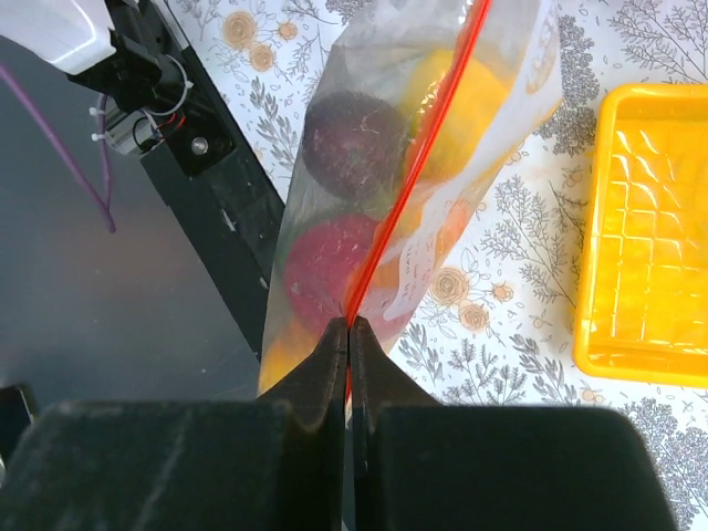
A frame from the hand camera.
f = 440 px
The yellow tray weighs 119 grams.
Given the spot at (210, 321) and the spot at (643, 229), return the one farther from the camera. the spot at (210, 321)
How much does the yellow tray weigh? The yellow tray weighs 119 grams.
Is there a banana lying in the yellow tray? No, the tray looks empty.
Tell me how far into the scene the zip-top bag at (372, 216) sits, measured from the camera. 0.148 meters
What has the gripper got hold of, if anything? It seems to be pinching the red strip on a clear plastic bag.
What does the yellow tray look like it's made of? It seems to be made of shiny plastic.
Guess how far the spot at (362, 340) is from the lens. 0.117 meters
